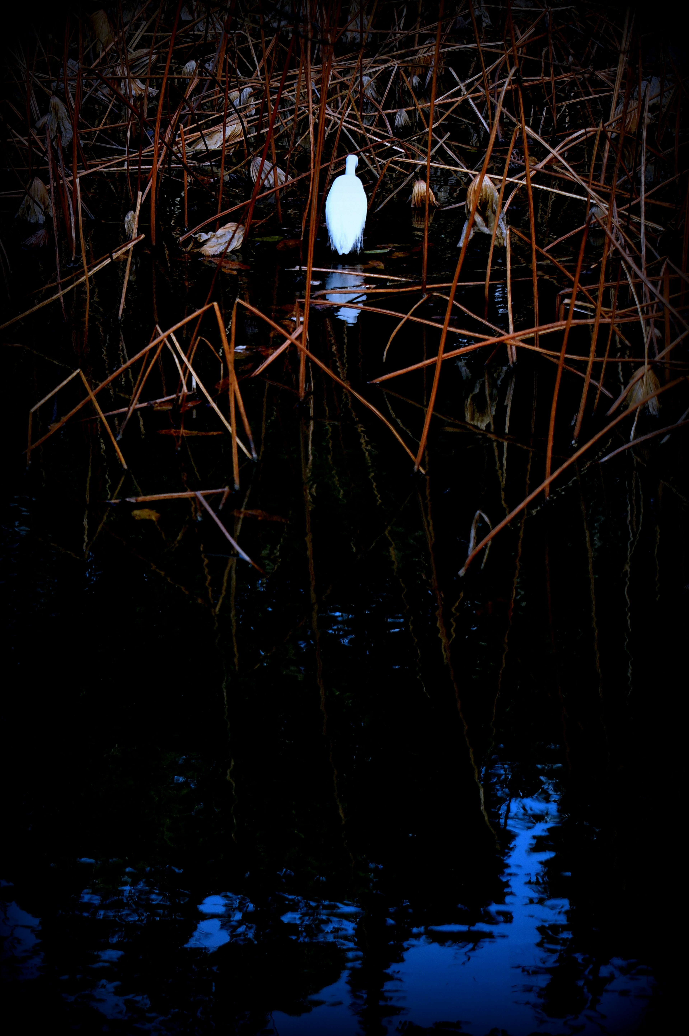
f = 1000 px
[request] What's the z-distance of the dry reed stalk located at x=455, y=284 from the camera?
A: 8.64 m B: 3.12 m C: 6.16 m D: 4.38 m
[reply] B
